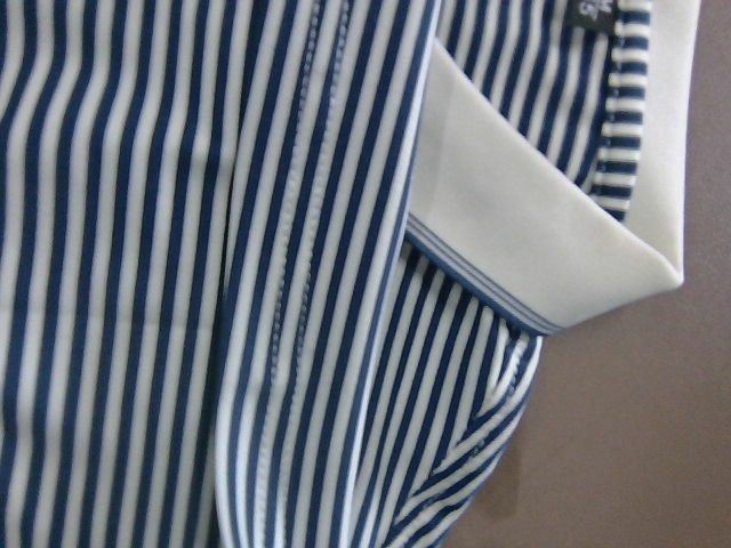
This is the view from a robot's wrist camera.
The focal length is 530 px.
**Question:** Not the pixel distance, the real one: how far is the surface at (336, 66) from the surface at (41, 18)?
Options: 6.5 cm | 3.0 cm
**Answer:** 6.5 cm

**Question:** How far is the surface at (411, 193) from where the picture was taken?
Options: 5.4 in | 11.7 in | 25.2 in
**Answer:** 5.4 in

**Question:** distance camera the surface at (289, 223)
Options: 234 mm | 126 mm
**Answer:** 126 mm

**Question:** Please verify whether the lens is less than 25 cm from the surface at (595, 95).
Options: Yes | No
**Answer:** Yes

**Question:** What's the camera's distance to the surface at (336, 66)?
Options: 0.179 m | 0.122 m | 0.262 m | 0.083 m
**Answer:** 0.122 m

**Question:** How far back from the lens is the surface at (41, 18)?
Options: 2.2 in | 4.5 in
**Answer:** 4.5 in

